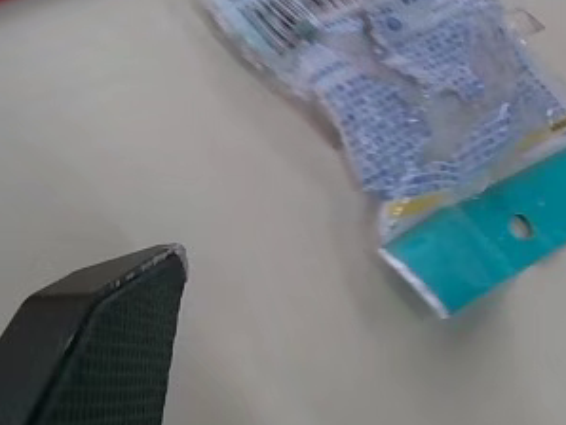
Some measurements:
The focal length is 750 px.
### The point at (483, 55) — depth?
177 mm.

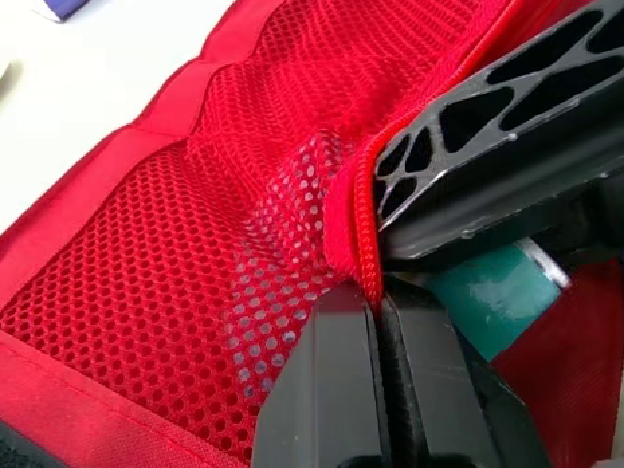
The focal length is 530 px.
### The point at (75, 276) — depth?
144 mm.

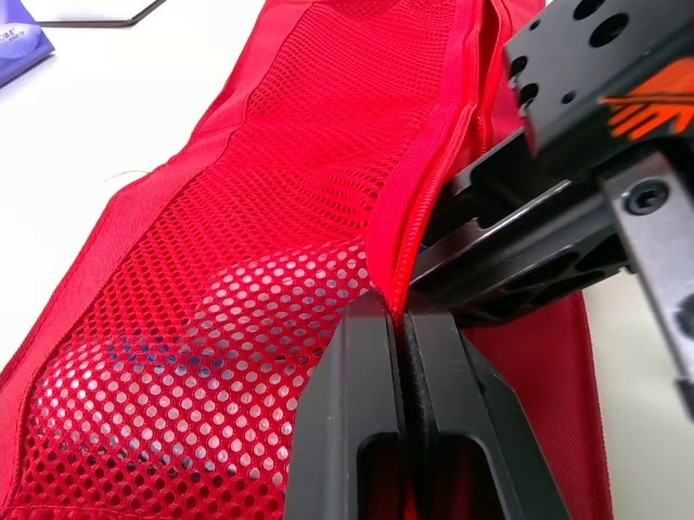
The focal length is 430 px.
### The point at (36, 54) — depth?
349 mm.

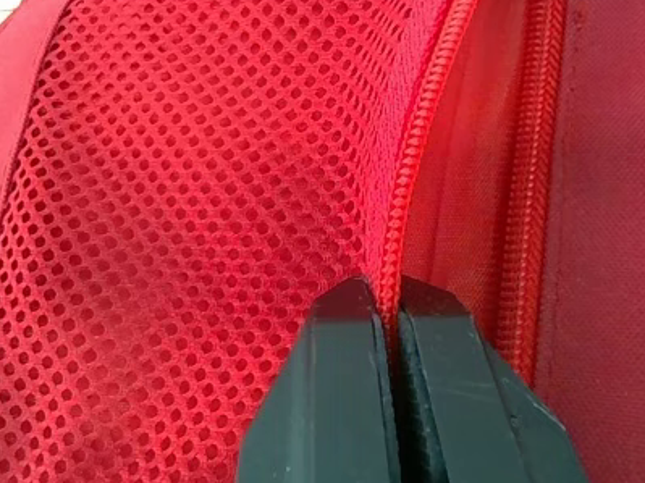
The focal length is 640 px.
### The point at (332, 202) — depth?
111 mm.

